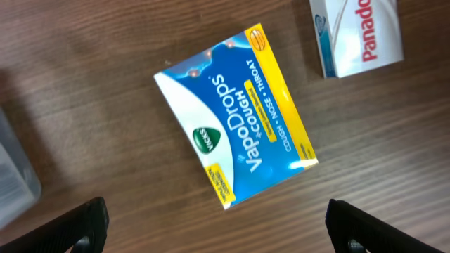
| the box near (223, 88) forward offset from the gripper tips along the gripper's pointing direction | 8.0 centimetres |
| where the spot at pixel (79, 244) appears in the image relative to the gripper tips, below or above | below |
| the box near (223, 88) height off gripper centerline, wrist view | 3.0 centimetres up |
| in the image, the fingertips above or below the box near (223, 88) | below |
